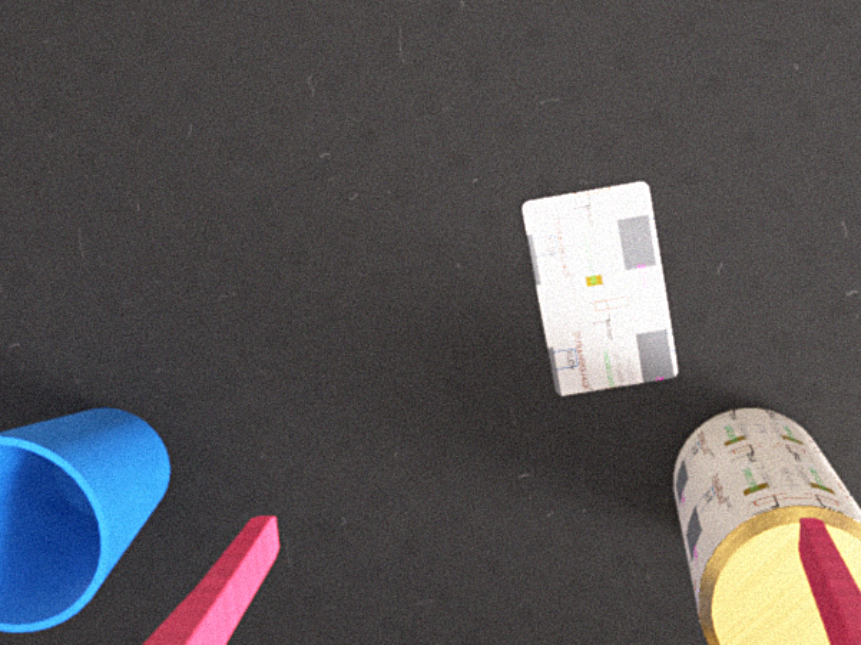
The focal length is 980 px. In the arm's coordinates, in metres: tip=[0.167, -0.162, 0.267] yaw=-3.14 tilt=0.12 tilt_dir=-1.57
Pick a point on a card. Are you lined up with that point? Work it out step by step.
Card: at (600, 288)
Spot straight below the gripper: (579, 270)
Offset right in the picture ~ 0.009 m
Offset up in the picture ~ -0.008 m
Picture right, in the arm's axes = (cos(yaw), sin(yaw)) = (cos(-3.14), sin(-3.14)) = (-1.000, -0.002)
Picture up, in the arm's axes = (-sin(yaw), cos(yaw)) = (0.002, -1.000)
Move = offset right * picture right + offset up * picture up = 0.009 * (-1.000, -0.002) + (-0.008) * (0.002, -1.000) = (-0.009, 0.008) m
New position = tip + move = (0.167, -0.162) + (-0.009, 0.008) = (0.158, -0.154) m
Length of the move = sqrt((-0.009)**2 + 0.008**2) = 0.012 m
Lined up (within 0.02 m)? 0.012 < 0.02, so yes
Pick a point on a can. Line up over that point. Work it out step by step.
Can: at (755, 531)
Spot straight below the gripper: (579, 270)
Offset right in the picture ~ 0.058 m
Offset up in the picture ~ -0.068 m
Picture right, in the arm's axes = (cos(yaw), sin(yaw)) = (cos(-3.14), sin(-3.14)) = (-1.000, -0.002)
Picture up, in the arm's axes = (-sin(yaw), cos(yaw)) = (0.002, -1.000)
Move = offset right * picture right + offset up * picture up = 0.058 * (-1.000, -0.002) + (-0.068) * (0.002, -1.000) = (-0.058, 0.068) m
New position = tip + move = (0.167, -0.162) + (-0.058, 0.068) = (0.109, -0.094) m
Length of the move = sqrt((-0.058)**2 + 0.068**2) = 0.089 m
Lined up to begin with (within 0.02 m)? 0.089 >= 0.02, so no
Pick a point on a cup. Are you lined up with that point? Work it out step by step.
Cup: at (53, 516)
Spot straight below the gripper: (579, 270)
Offset right in the picture ~ -0.231 m
Offset up in the picture ~ -0.106 m
Picture right, in the arm's axes = (cos(yaw), sin(yaw)) = (cos(-3.14), sin(-3.14)) = (-1.000, -0.002)
Picture up, in the arm's axes = (-sin(yaw), cos(yaw)) = (0.002, -1.000)
Move = offset right * picture right + offset up * picture up = -0.231 * (-1.000, -0.002) + (-0.106) * (0.002, -1.000) = (0.231, 0.106) m
New position = tip + move = (0.167, -0.162) + (0.231, 0.106) = (0.398, -0.056) m
Length of the move = sqrt(0.231**2 + 0.106**2) = 0.254 m
Lined up (within 0.02 m)? 0.254 >= 0.02, so no
